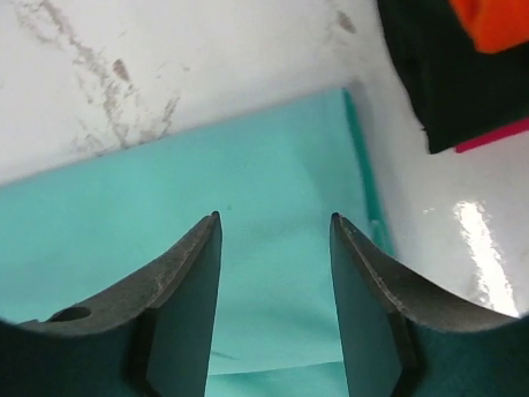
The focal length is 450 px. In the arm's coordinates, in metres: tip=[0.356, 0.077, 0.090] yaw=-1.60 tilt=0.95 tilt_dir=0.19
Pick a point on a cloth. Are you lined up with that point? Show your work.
Cloth: at (468, 94)
Where the gripper would land if it went straight down: (320, 214)
Offset right in the picture ≈ 0.064 m
Offset up in the picture ≈ 0.046 m
Picture right, in the arm's axes = (cos(yaw), sin(yaw)) = (cos(-1.60), sin(-1.60)) = (-0.029, -1.000)
Picture up, in the arm's axes = (-sin(yaw), cos(yaw)) = (1.000, -0.029)
Move = offset right * picture right + offset up * picture up = 0.064 * (-0.029, -1.000) + 0.046 * (1.000, -0.029) = (0.044, -0.065) m
Goal = tip + move = (0.356, 0.077) + (0.044, -0.065) = (0.400, 0.012) m
Length of the move = sqrt(0.044^2 + (-0.065)^2) = 0.078 m
Lined up (within 0.02 m)? 0.078 >= 0.02, so no
